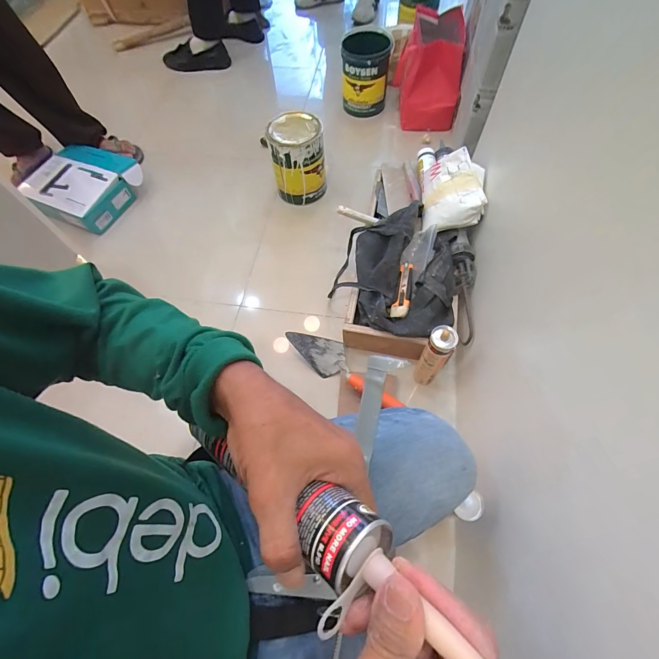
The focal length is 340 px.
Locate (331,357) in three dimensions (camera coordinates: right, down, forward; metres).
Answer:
(0.005, 0.068, 0.831)

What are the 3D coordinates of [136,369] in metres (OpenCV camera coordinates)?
(-0.164, 0.034, 0.292)

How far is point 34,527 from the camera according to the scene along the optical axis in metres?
0.216

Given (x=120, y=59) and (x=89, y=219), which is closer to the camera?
(x=89, y=219)

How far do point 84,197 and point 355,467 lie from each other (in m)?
1.244

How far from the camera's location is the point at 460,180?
0.773m

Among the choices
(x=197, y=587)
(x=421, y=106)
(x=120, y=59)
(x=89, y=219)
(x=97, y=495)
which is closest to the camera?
(x=97, y=495)

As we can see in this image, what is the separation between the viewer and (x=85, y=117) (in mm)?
1142

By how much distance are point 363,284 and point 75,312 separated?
2.014ft

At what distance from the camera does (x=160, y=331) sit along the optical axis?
0.288 m

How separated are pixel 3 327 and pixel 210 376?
137 millimetres

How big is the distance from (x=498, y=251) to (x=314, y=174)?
56.4 cm

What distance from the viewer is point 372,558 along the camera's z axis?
0.656ft

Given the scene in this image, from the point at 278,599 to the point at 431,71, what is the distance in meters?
1.348

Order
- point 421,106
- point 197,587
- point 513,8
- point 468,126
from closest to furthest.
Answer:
point 197,587, point 513,8, point 468,126, point 421,106

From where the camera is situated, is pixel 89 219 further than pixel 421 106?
No

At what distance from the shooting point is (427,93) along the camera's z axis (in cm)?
113.7

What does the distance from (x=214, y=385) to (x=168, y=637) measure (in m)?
0.231

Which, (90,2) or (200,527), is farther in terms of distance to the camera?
(90,2)

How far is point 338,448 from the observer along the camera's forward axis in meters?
0.243

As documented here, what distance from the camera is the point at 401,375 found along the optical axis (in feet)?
2.706

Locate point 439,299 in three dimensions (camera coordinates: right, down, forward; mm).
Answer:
(240, -66, 747)

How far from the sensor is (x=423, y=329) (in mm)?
739
